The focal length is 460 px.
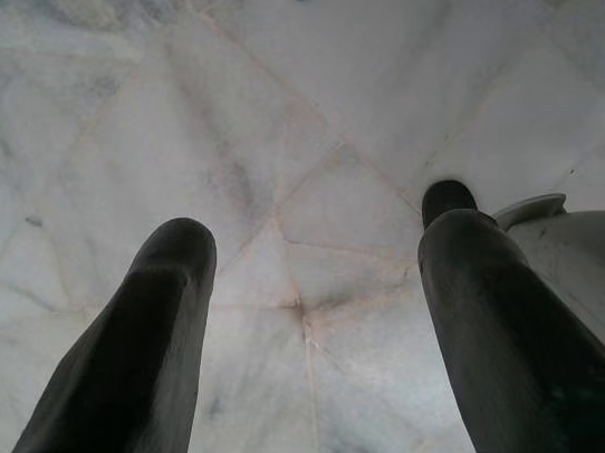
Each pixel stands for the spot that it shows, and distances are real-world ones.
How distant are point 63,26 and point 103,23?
66 mm

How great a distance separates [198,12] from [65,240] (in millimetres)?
394

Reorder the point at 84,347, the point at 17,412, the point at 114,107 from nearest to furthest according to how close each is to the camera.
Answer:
the point at 84,347 < the point at 114,107 < the point at 17,412

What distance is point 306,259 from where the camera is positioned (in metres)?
0.625

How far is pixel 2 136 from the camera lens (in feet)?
2.254

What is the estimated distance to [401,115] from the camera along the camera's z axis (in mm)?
579

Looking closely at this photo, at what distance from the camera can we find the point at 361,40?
577 millimetres

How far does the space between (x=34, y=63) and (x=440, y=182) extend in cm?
61.3

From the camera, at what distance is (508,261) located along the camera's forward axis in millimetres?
79

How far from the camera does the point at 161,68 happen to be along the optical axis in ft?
2.061

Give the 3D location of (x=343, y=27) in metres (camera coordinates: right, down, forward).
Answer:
(0.052, -0.255, 0.579)

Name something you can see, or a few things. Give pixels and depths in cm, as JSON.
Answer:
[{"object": "pale marble floor", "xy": [150, 122], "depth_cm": 64.1}]

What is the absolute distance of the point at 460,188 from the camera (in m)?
0.567

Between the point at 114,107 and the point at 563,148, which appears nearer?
the point at 563,148

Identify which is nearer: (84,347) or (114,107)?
(84,347)

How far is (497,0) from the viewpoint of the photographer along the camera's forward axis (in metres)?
0.549

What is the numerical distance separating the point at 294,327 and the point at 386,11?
433 millimetres

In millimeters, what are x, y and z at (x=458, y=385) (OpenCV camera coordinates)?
(29, 29, 85)
